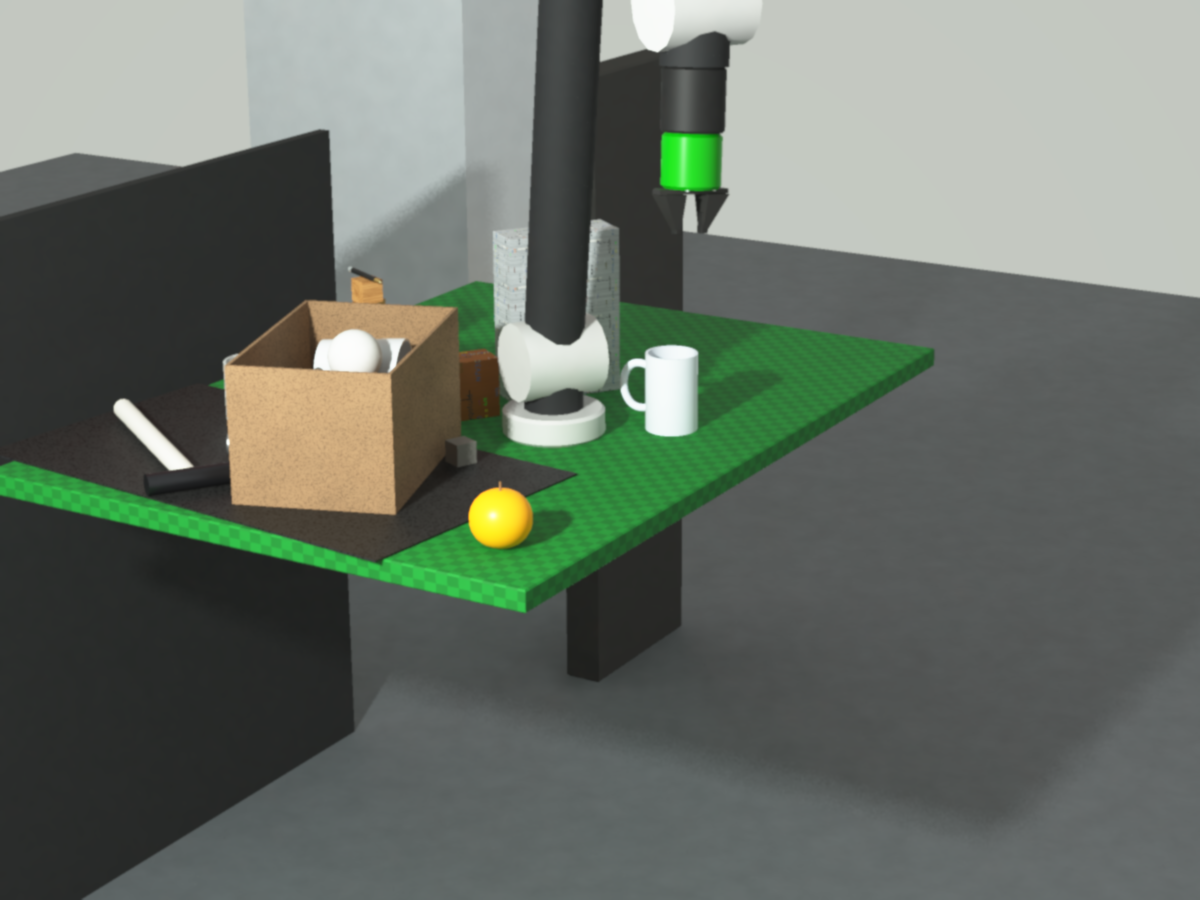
From where the picture was taken, the point at (x=632, y=530) is about 281 centimetres away.
distance from the mug near (x=667, y=389) to the point at (x=342, y=379) is roughly 49 centimetres
The direct distance between the block near (x=366, y=290) and the hammer near (x=170, y=458) works out to 42 centimetres.
